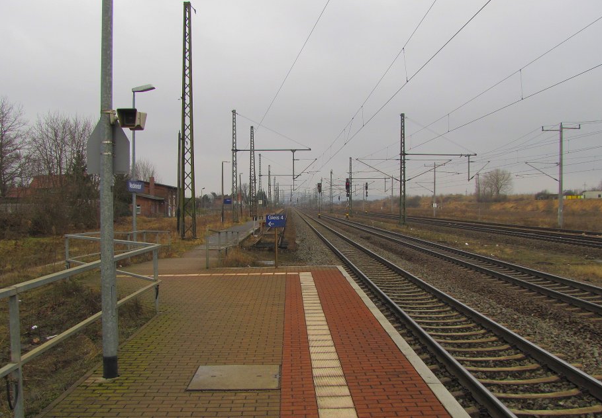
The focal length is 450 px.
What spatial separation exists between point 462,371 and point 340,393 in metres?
1.51

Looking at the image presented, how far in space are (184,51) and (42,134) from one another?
23797 millimetres

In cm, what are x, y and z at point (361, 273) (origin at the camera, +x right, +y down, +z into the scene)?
(160, 171, 1184)

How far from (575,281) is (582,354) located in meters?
5.18

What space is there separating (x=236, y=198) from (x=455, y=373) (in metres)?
45.8

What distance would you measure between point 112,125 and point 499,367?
5.15 meters

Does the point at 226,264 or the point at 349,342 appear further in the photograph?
the point at 226,264

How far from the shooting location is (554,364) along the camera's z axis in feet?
16.9

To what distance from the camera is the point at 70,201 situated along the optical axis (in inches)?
1300

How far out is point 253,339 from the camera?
594 centimetres

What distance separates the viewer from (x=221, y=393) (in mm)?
4199

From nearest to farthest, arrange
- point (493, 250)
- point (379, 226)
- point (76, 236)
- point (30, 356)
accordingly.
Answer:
1. point (30, 356)
2. point (76, 236)
3. point (493, 250)
4. point (379, 226)

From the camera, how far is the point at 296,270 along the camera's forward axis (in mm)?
12352

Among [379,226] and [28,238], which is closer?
[28,238]

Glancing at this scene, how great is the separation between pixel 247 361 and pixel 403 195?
31728 millimetres

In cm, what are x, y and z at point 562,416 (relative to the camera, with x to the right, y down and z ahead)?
(235, 187, 403)

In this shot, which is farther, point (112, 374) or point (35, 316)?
point (35, 316)

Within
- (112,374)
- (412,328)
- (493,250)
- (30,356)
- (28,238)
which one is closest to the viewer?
(30,356)

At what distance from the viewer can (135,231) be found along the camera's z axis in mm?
14820

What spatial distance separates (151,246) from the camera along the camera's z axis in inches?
291

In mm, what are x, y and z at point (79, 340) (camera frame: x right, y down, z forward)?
(-3351, 1984, 6870)

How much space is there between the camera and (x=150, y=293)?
30.4ft

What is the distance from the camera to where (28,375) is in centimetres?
554
